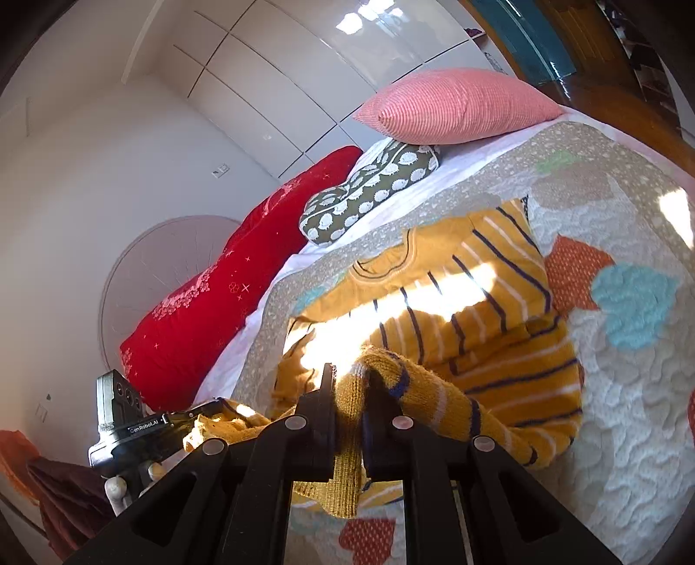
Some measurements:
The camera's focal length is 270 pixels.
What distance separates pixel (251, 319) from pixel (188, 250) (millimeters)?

approximately 1136 millimeters

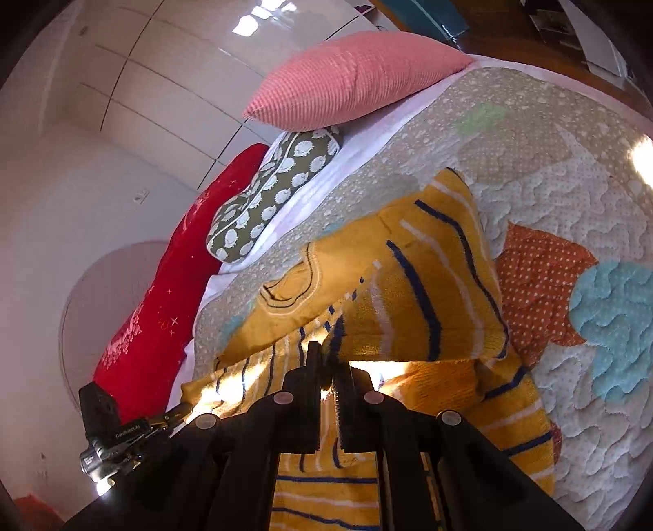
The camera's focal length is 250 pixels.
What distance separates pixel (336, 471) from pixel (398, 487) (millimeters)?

approximately 158 millimeters

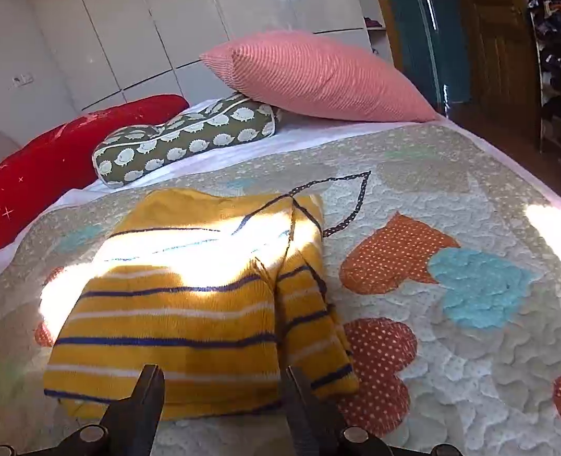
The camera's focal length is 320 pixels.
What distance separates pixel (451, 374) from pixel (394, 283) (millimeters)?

approximately 91 millimeters

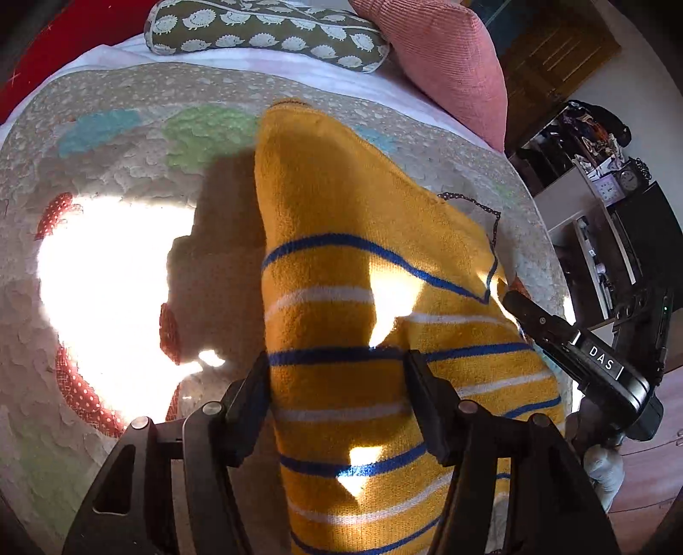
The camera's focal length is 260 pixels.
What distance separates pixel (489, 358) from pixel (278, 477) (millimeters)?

approximately 141 millimeters

